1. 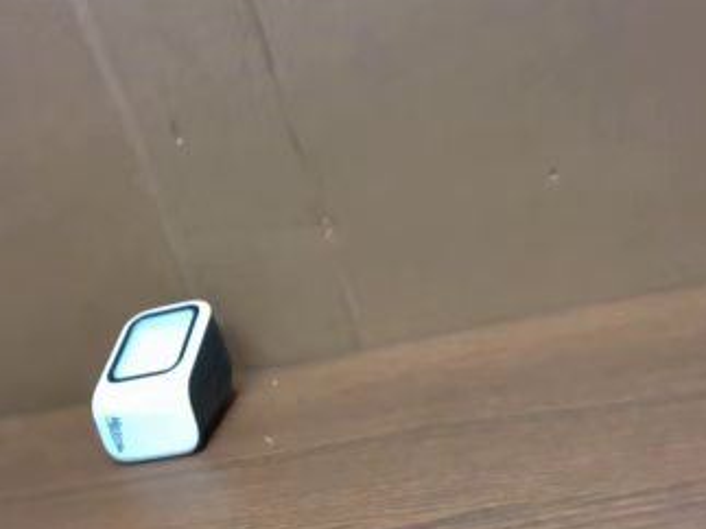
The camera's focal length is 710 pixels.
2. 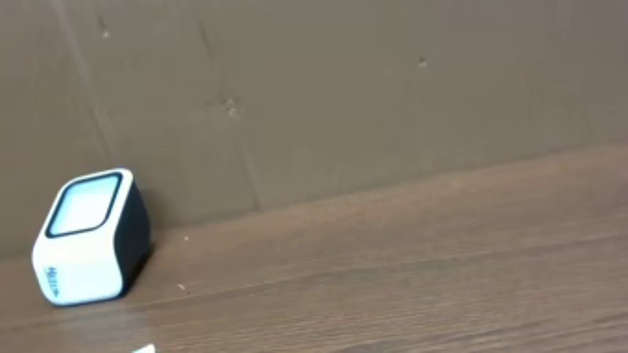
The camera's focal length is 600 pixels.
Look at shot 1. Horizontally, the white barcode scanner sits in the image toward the left.
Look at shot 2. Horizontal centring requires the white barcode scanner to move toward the right.
